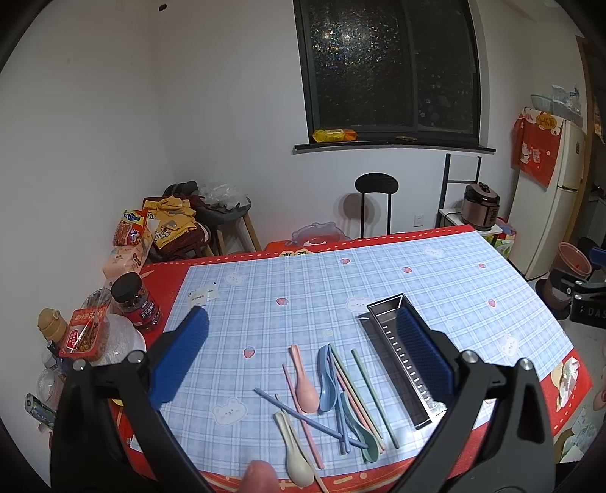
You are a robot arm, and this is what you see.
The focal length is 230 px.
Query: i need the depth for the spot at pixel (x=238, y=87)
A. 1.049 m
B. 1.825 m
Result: A
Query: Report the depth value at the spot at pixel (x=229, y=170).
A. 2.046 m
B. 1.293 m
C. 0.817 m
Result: B
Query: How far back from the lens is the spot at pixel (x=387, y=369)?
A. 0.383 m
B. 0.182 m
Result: A
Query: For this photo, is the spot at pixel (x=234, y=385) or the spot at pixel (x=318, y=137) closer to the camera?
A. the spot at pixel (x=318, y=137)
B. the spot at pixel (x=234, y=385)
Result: B
